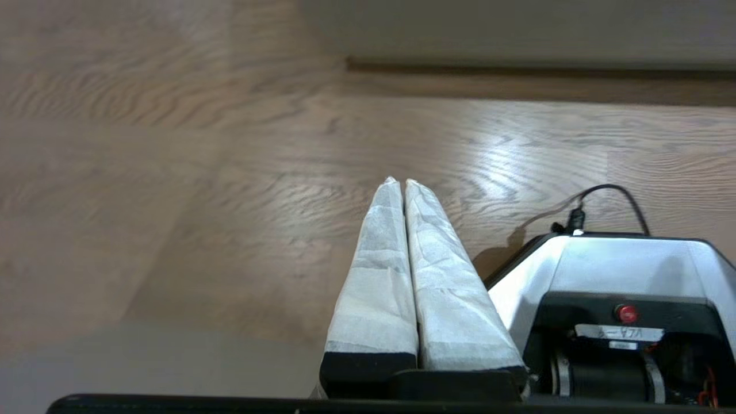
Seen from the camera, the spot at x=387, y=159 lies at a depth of 0.903 metres.
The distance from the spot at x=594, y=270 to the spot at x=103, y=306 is 1.140 metres.
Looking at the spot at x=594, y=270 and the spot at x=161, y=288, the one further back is the spot at x=161, y=288.
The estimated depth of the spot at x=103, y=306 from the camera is 0.977 metres.
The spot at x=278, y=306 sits 0.923 metres from the camera.
